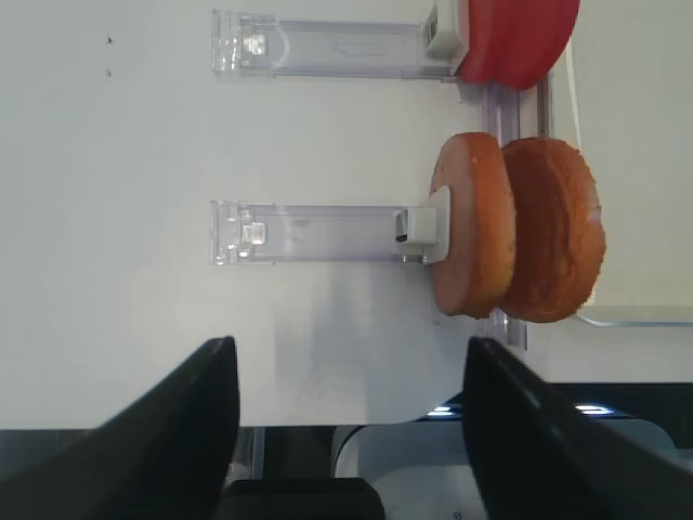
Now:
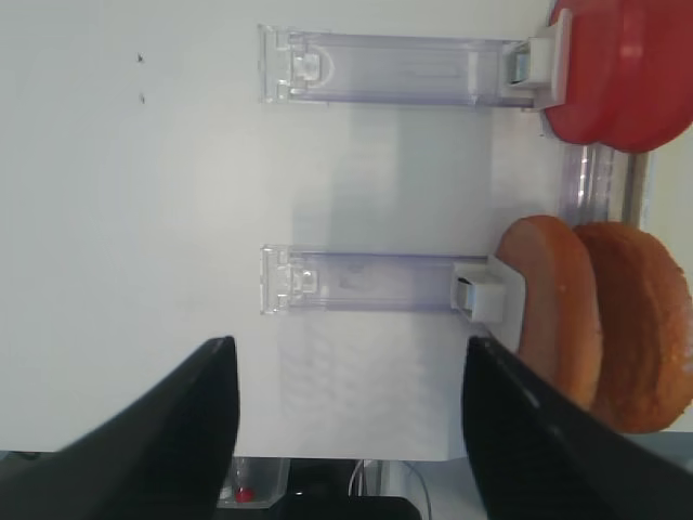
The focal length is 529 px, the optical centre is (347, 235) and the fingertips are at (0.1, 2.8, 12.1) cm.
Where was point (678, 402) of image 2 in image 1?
[591, 256]
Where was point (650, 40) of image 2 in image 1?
out of view
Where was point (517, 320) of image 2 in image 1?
[446, 226]
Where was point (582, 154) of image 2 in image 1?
[497, 114]
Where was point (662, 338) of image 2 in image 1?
[567, 198]
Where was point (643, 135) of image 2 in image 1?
[533, 60]
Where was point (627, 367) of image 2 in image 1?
[546, 246]
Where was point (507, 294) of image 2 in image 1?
[438, 214]
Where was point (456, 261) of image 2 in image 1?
[396, 209]
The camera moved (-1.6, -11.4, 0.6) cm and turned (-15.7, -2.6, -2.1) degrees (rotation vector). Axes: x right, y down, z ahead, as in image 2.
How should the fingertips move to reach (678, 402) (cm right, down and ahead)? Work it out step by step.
Same point in image 1: (591, 256)
Lens distortion: small
With the camera's turn undone = (591, 256) rotated by (15.7, 2.6, 2.1) degrees = (629, 118)
Shift in y = 118 - 402 = -284 px
Pixels from centre = 118 - 235 = -117 px
Depth = (focal length · move down - pixels from centre · move ahead) / shift = (529 · (-11.4) - (-117) · 0.6) / (-284) = (-6030.6 - (-70.2)) / (-284) = -5960.4 / (-284) = 21.0 cm
Right of the camera = (x - centre x) · depth / focal length = (678 - 347) · 21.0 / 529 = 13.1 cm
Down from the camera = (y - centre y) · depth / focal length = (402 - 235) · 21.0 / 529 = 6.6 cm
Offset = (right, down, depth) - fingertips = (13.1, 6.6, 21.0) - (0.1, 2.8, 12.1) = (13.0, 3.8, 8.9) cm
Would closing now pinch that exact spot? no
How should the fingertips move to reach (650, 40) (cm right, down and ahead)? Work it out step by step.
Same point in image 1: out of view, so can't triangulate
Estimated depth ≈ 21.6 cm
Right of the camera ≈ 12.2 cm
Down from the camera ≈ -7.9 cm
Offset = (right, down, depth) - fingertips = (12.2, -7.9, 21.6) - (0.1, 2.8, 12.1) = (12.1, -10.7, 9.5) cm
Would closing now pinch that exact spot? no
